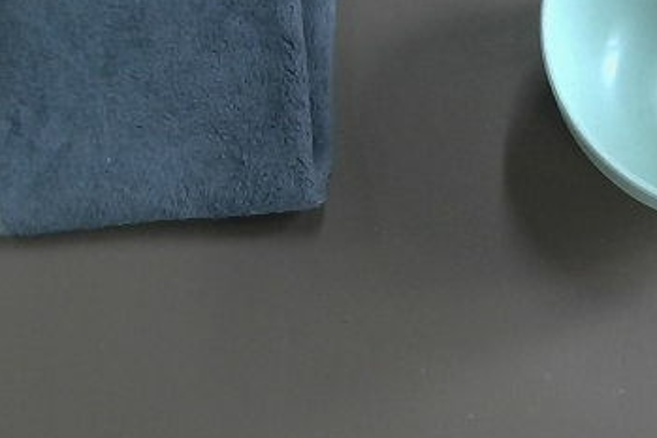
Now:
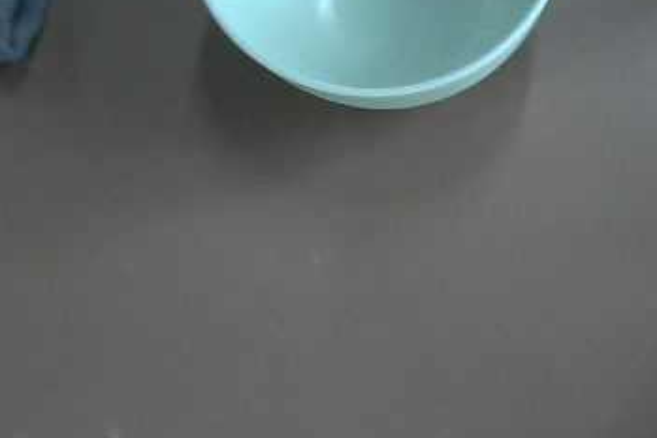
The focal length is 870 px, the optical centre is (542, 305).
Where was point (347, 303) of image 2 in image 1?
out of view
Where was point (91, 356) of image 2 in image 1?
out of view
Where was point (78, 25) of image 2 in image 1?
[370, 160]
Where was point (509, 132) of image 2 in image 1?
out of view
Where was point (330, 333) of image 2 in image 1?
out of view
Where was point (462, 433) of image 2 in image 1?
out of view
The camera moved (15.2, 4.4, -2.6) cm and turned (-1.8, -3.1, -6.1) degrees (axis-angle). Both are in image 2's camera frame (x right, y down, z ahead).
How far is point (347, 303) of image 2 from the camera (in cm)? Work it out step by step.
In image 1: out of view, so can't triangulate
Depth ~ 34.6 cm
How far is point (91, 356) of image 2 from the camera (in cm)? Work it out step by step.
In image 1: out of view, so can't triangulate
Depth ~ 34.1 cm
